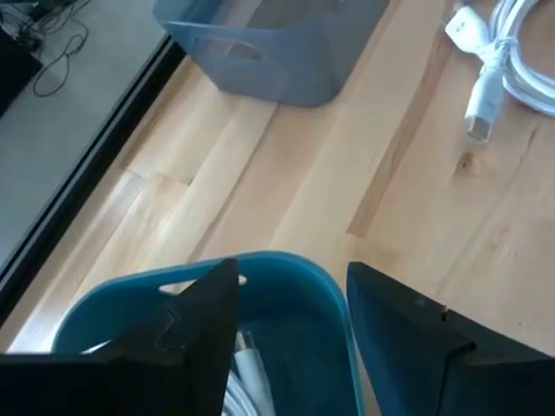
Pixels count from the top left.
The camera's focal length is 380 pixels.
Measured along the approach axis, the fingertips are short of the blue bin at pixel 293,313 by 0.092 meters.
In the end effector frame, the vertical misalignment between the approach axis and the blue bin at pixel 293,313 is 0.077 meters down.
